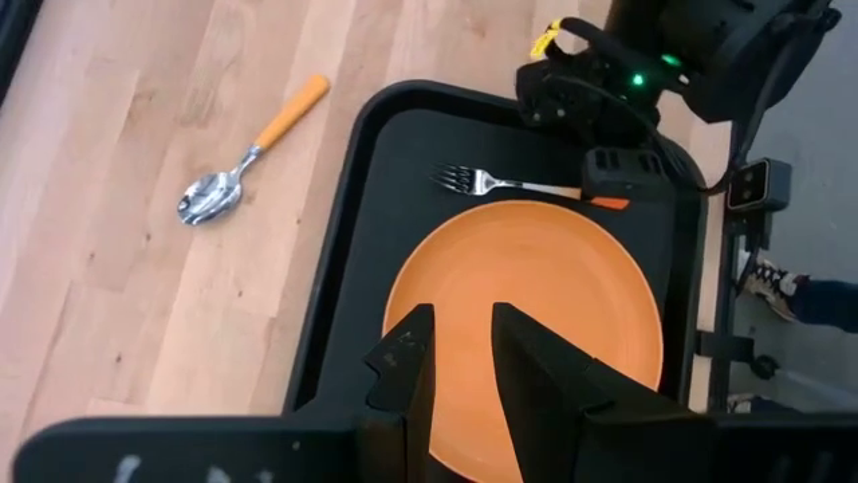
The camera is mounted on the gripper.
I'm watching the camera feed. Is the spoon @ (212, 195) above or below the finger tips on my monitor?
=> Above.
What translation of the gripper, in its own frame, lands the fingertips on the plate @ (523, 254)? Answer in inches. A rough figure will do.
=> Right by 3 inches, down by 4 inches and forward by 11 inches.
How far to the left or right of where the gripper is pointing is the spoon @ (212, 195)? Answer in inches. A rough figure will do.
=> Left by 8 inches.
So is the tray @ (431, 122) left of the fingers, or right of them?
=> Left.
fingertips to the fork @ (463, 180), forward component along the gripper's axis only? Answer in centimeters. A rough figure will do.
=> Roughly 33 centimeters.
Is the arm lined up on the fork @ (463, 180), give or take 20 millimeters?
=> No.
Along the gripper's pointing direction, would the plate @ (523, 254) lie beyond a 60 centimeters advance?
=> No.
